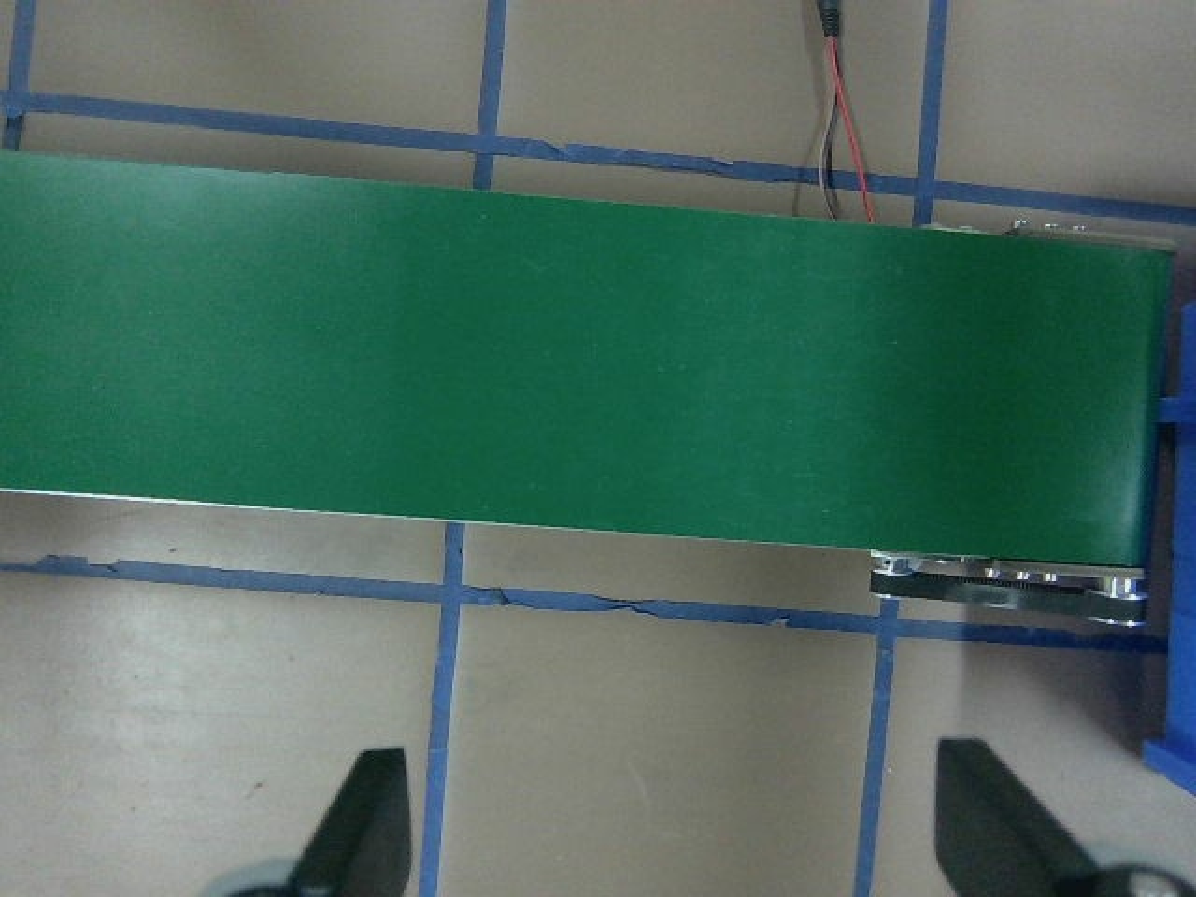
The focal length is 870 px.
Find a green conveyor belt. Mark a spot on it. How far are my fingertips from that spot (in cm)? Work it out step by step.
Where the fingertips would meet: pixel (665, 761), depth ~ 16.0 cm
Green conveyor belt: pixel (271, 341), depth ~ 38.8 cm
Forward = object depth - fingertip depth = 38.8 - 16.0 = 22.8 cm
Right of the fingertips ~ -15.9 cm
Down from the fingertips ~ -10.6 cm
Distance = sqrt(forward**2 + right**2 + down**2) = sqrt(22.8**2 + (-15.9)**2 + (-10.6)**2) = 29.7 cm
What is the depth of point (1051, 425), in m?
0.404
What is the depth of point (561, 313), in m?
0.394
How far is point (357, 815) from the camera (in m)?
0.122
